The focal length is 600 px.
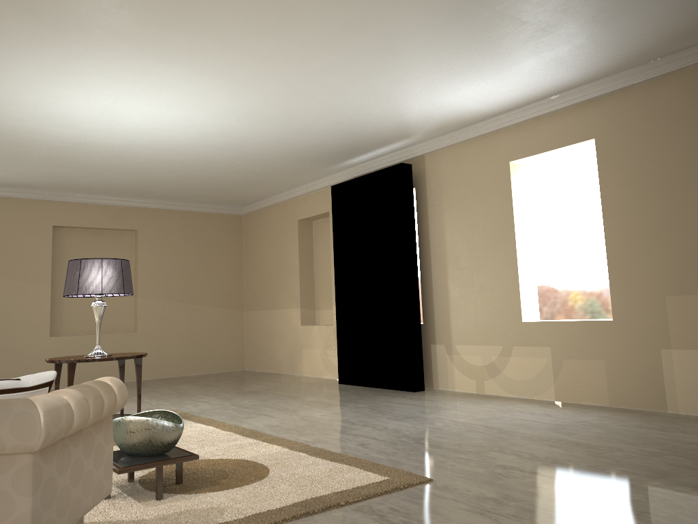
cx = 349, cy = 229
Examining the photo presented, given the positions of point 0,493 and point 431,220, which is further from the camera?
point 431,220

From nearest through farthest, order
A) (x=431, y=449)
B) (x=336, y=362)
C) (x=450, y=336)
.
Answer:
(x=431, y=449)
(x=450, y=336)
(x=336, y=362)

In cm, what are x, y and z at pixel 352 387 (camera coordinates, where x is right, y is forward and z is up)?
(3, 602, -158)

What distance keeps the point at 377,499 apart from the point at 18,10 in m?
2.98

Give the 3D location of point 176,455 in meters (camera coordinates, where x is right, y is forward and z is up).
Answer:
(-0.73, 2.57, -0.96)

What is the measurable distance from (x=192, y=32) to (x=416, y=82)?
1653 millimetres

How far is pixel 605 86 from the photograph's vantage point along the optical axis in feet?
14.4

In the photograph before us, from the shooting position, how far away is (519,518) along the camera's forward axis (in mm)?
2109

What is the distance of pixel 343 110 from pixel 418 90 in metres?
0.68

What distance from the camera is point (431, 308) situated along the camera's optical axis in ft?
18.9

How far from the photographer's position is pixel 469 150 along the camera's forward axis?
17.9 feet

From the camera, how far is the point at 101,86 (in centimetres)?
421

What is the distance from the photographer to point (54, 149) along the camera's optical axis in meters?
5.64

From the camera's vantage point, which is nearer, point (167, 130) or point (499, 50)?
point (499, 50)

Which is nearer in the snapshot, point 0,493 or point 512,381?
point 0,493

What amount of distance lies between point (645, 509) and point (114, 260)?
3.54 metres

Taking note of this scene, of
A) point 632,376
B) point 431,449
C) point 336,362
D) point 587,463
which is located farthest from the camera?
point 336,362

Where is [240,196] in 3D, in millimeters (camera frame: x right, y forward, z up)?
(-1467, 8194, 445)

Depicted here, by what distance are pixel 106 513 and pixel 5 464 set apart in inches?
37.7

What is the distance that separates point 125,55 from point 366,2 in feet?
5.16

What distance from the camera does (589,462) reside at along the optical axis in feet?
9.20

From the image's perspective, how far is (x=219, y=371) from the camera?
27.5 ft

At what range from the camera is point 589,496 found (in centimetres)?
232
